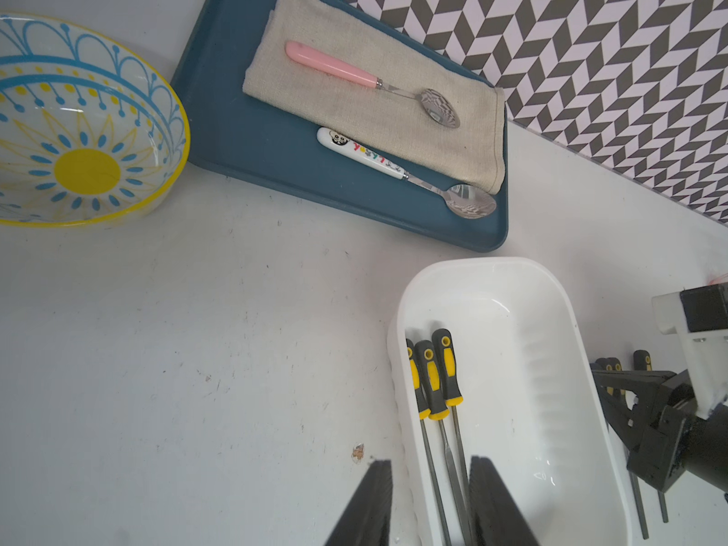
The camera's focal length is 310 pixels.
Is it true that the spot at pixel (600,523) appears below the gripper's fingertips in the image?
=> Yes.
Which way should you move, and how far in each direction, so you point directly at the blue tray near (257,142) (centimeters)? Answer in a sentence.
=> Slide 13.8 cm to the left and 7.4 cm up.
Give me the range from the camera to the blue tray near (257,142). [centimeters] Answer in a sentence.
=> I'd estimate 27.7 cm.
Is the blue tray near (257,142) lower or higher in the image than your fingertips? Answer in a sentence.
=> In the image, the blue tray near (257,142) appears higher than the fingertips.
